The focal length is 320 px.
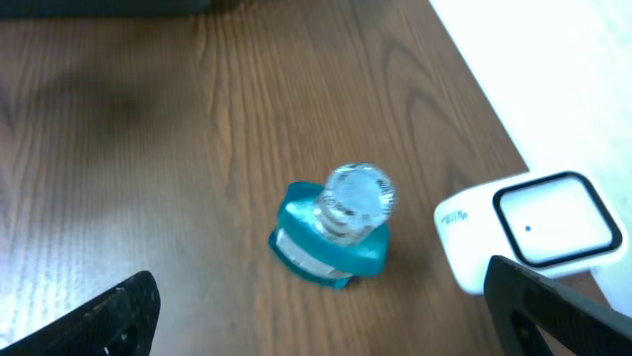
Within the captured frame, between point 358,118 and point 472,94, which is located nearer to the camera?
point 358,118

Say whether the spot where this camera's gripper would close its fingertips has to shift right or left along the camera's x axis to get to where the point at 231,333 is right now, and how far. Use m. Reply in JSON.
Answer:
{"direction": "left", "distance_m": 0.068}

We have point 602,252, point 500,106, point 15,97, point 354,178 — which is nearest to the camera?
point 354,178

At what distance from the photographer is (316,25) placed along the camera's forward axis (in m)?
0.427

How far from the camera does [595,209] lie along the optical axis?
27.0 cm

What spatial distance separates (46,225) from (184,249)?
0.119 metres

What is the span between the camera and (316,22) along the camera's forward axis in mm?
428

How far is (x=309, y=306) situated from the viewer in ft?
0.934

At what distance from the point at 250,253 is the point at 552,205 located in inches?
10.67

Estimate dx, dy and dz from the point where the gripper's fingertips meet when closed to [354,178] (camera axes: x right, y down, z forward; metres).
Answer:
(0.019, -0.034, 0.048)

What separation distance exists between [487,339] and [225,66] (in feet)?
1.296

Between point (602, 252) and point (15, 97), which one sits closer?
point (602, 252)

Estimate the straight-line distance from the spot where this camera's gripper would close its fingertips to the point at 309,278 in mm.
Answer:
190

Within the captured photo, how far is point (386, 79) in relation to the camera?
40.8 centimetres

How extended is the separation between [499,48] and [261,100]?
30.0cm

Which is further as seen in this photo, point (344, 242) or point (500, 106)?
point (500, 106)

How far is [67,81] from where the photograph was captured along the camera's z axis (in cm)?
33.4

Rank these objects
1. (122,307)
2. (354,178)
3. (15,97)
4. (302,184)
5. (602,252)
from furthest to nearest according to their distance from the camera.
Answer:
1. (15,97)
2. (602,252)
3. (302,184)
4. (354,178)
5. (122,307)

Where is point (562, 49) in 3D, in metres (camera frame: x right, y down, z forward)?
(0.257, -0.130, 0.327)

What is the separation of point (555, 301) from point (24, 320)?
34.0 cm

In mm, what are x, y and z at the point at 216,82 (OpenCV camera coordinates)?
(-109, -107, 364)

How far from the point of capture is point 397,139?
0.372 metres

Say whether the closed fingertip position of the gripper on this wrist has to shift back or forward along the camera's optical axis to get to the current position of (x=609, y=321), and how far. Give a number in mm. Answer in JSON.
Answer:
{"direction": "back", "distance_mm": 37}

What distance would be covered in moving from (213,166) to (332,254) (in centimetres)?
19.1

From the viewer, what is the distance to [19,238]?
0.269 meters

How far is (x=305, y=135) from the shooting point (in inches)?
13.97

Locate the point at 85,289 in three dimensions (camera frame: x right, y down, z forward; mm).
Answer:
(-188, 93, 261)
